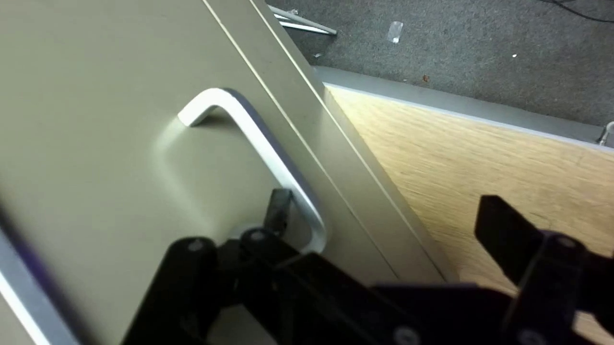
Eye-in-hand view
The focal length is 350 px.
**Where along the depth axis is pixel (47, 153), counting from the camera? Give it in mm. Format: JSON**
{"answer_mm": 115}

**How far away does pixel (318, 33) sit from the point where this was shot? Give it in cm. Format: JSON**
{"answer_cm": 129.4}

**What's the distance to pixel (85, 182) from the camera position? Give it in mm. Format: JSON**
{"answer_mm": 118}

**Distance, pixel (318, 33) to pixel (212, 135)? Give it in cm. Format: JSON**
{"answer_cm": 121.7}

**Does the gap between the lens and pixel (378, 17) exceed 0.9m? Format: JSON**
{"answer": true}

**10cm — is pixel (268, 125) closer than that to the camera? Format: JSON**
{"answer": false}

